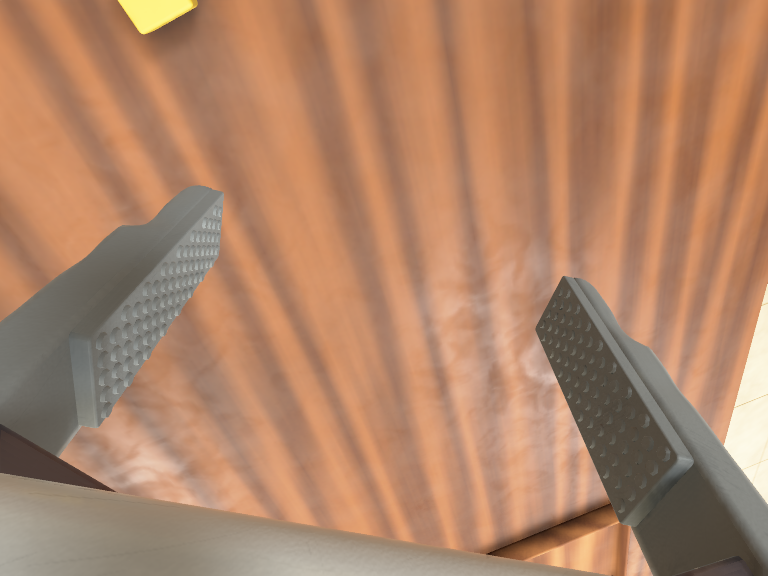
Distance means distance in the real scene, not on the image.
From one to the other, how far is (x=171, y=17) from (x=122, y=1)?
0.020m

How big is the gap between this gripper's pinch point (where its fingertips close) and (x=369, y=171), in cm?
17.0

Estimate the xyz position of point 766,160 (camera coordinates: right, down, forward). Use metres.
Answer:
(0.308, -0.103, 0.377)

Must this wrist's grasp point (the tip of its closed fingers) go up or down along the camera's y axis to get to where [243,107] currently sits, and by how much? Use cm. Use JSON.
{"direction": "up", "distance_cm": 9.5}

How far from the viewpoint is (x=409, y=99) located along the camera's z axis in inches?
11.17

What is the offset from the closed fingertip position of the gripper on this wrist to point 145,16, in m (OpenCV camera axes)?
(-0.109, -0.115, 0.063)

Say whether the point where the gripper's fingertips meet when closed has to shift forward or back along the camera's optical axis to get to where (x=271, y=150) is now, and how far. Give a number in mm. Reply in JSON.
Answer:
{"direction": "forward", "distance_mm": 134}

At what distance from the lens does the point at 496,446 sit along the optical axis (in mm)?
489

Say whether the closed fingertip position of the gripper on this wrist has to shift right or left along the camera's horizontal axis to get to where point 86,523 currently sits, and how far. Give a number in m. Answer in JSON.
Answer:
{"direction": "left", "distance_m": 0.028}

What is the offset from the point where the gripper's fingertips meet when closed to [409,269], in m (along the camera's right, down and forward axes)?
(0.017, -0.007, 0.202)

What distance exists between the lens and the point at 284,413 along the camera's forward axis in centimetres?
39.2

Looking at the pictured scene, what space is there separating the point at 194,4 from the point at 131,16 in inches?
1.12

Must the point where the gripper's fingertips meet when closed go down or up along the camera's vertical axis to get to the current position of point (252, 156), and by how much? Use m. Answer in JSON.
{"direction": "up", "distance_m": 0.071}

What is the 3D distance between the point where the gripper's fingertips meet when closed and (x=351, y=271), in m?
0.192

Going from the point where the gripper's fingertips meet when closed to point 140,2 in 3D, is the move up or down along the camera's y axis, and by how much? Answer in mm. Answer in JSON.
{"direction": "up", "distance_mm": 119}

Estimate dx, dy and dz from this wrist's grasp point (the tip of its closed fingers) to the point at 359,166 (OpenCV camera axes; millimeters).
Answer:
(-18, -70, 152)

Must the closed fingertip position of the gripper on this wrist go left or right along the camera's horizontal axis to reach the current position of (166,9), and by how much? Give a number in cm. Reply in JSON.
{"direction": "left", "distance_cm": 10.0}

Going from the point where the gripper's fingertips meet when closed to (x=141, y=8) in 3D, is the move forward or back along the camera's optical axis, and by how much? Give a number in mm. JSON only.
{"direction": "forward", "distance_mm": 61}

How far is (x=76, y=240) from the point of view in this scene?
279 millimetres
